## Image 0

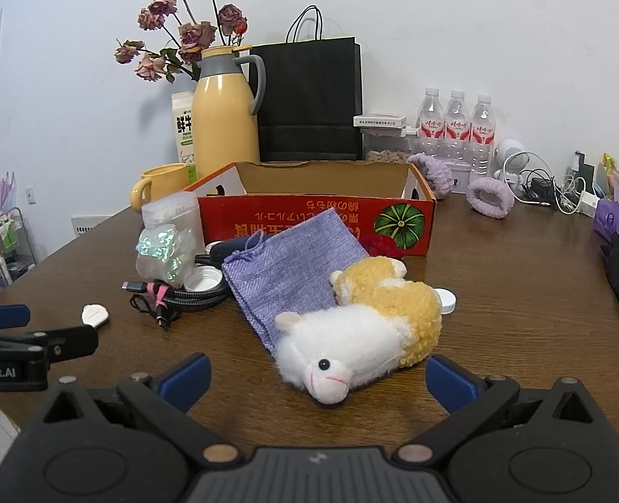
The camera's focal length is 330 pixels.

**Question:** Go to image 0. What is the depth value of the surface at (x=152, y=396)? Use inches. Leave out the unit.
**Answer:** 2.9

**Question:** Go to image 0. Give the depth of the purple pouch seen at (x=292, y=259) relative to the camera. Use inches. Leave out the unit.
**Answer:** 10.5

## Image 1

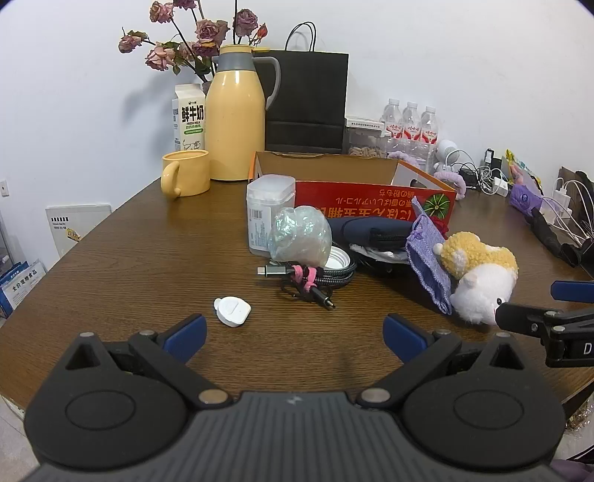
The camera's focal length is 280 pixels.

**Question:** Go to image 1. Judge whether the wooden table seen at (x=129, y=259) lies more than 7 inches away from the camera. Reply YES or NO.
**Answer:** YES.

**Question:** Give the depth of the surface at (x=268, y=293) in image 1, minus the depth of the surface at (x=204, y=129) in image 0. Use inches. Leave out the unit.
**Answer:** -13.2

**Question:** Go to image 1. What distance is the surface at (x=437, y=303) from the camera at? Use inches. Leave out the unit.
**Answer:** 9.4

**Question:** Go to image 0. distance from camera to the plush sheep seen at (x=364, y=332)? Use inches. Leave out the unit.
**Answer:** 7.6

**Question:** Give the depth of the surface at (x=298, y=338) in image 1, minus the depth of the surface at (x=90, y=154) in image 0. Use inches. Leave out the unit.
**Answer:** -31.9

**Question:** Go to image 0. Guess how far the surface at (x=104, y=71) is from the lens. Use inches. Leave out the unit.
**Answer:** 34.0

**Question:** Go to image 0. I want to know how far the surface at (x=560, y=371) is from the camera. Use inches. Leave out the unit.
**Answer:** 7.8

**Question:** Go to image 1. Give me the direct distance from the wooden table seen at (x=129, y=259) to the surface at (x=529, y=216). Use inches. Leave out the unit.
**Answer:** 31.7

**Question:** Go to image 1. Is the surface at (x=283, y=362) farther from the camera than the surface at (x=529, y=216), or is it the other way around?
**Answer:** surface at (x=529, y=216)

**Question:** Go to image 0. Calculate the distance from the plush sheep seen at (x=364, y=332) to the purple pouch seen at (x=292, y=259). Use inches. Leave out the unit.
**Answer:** 3.8

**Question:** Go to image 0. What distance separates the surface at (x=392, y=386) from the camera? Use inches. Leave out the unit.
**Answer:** 8.2

